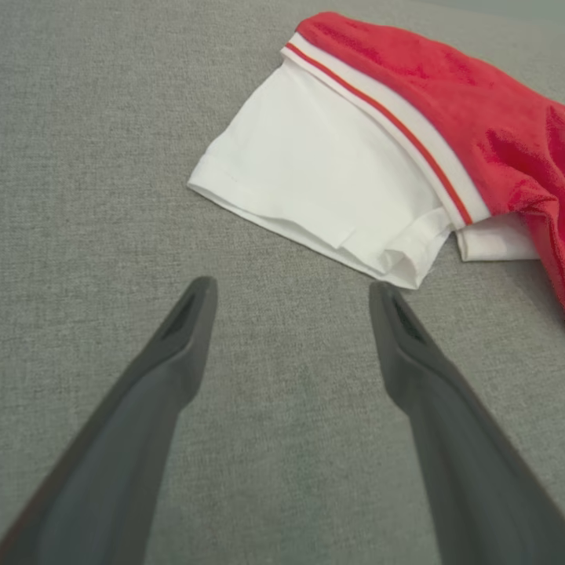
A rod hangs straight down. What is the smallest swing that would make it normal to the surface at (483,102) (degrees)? 21
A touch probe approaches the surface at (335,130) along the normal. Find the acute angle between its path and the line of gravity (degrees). 1
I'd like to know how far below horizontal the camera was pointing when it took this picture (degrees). 65
